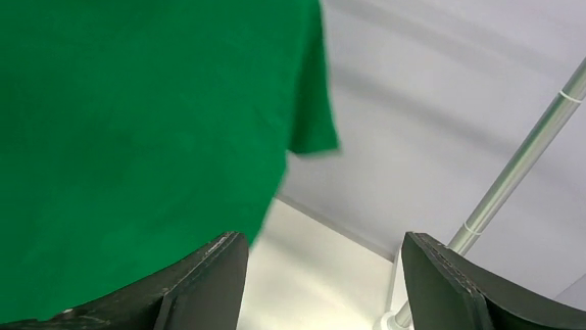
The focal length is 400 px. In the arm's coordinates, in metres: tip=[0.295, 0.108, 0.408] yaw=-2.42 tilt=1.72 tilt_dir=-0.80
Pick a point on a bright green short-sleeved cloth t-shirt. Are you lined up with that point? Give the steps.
Bright green short-sleeved cloth t-shirt: at (164, 74)
Spot straight below the gripper: below the picture
Gap right in the picture ~ -0.118 m
Gap up in the picture ~ 0.221 m
Picture right, in the arm's axes = (cos(yaw), sin(yaw)) = (cos(-2.42), sin(-2.42)) = (-0.751, -0.661)
Picture up, in the arm's axes = (-sin(yaw), cos(yaw)) = (0.661, -0.751)
Move = gap right * picture right + gap up * picture up = -0.118 * (-0.751, -0.661) + 0.221 * (0.661, -0.751) = (0.235, -0.088) m
Target = tip + move = (0.295, 0.108) + (0.235, -0.088) = (0.530, 0.020) m
Distance to move = sqrt(0.235**2 + (-0.088)**2) = 0.251 m
Lined up (within 0.02 m)? 0.251 >= 0.02, so no
